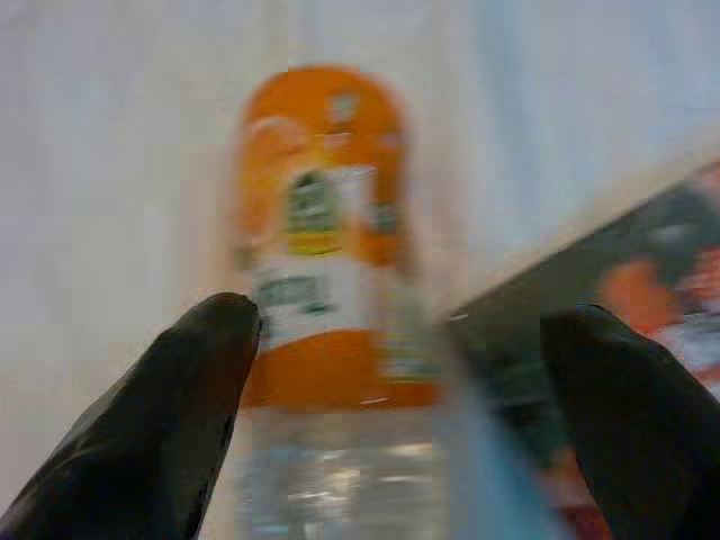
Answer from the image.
Operator: Which has the larger depth value, pixel 237,35 or pixel 467,446?
Robot: pixel 237,35
Operator: Tell me the depth offset from the bottle at 325,281 to pixel 176,74. Answer in cm. Round it.
Robot: 7
Operator: Between pixel 467,446 and the bottle at 325,281, how far is it in cm? Round it.
Robot: 6
Operator: Guess how far pixel 342,447 is from the lens. Answer in cm. Round it.
Robot: 11
Operator: What is the Euclidean distance between pixel 342,447 and pixel 457,198 in cm? Round it.
Robot: 9
